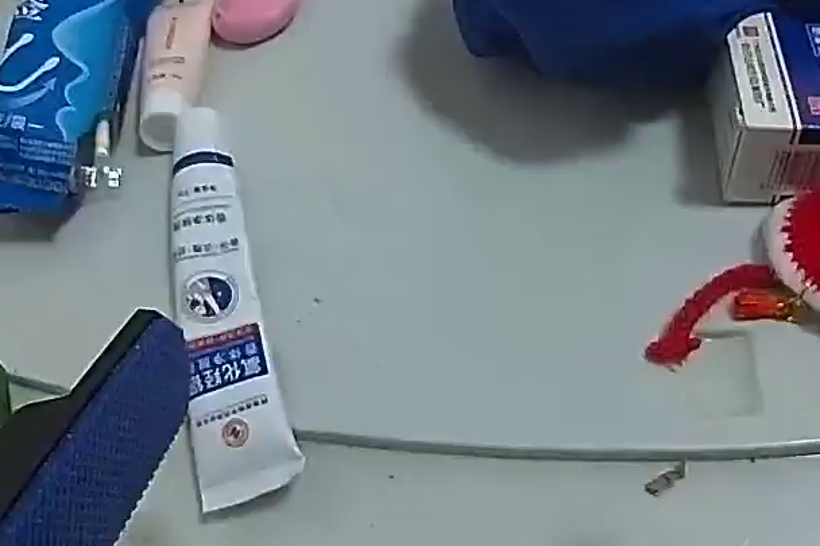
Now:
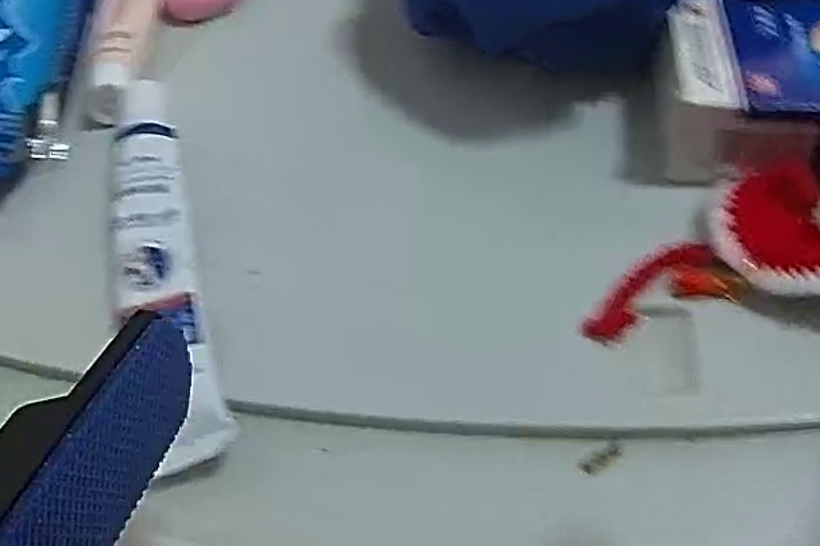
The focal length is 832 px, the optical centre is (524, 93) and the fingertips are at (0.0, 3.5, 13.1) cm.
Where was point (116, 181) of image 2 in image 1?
[175, 211]
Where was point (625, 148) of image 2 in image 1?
[682, 169]
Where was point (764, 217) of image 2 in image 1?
out of view
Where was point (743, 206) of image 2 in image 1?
[800, 227]
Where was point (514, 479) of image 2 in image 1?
[579, 502]
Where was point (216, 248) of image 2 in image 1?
[277, 277]
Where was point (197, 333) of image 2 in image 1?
[264, 364]
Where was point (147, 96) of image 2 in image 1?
[203, 124]
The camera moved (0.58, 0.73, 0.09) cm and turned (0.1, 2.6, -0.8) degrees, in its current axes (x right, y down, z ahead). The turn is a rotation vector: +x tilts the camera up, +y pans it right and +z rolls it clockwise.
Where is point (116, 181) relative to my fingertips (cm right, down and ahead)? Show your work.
In image 1: (175, 211)
Lens distortion: large, but it mostly cancels out here
Without the rotation = (175, 211) rotated by (-0.1, -2.6, 0.8) degrees = (128, 210)
Shift in y = 210 − 181 = 29 px
Pixels from centre = 210 − 93 = 117 px
Depth = (focal length × move down − pixels from centre × move ahead) ÷ shift = (832 × 0.73 − 117 × 0.09) ÷ 29 = (607.36 − 10.53) ÷ 29 = 596.83 ÷ 29 = 20.6 cm
Right of the camera ≈ -11.1 cm
Down from the camera ≈ 2.4 cm
Offset = (right, down, depth) − fingertips = (-11.1, 2.4, 20.6) − (0.0, 3.5, 13.1) = (-11.1, -1.1, 7.5) cm
Is that point where the fingertips would close? no
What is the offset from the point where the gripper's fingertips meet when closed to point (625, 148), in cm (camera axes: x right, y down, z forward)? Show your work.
In image 1: (682, 169)
Lens distortion: small
Without the rotation = (682, 169) rotated by (-0.1, -2.6, 0.8) degrees = (642, 172)
Shift in y = 172 − 148 = 24 px
Pixels from centre = 172 − 93 = 79 px
Depth = (focal length × move down − pixels from centre × move ahead) ÷ shift = (832 × 0.73 − 79 × 0.09) ÷ 24 = (607.36 − 7.11) ÷ 24 = 600.25 ÷ 24 = 25.0 cm
Right of the camera = (x − centre x) × depth ÷ focal length = (625 − 524) × 25.0 ÷ 832 = 3.0 cm
Down from the camera = (y − centre y) × depth ÷ focal length = (148 − 93) × 25.0 ÷ 832 = 1.7 cm
Offset = (right, down, depth) − fingertips = (3.0, 1.7, 25.0) − (0.0, 3.5, 13.1) = (3.0, -1.8, 11.9) cm
Is that point where the fingertips would close? no
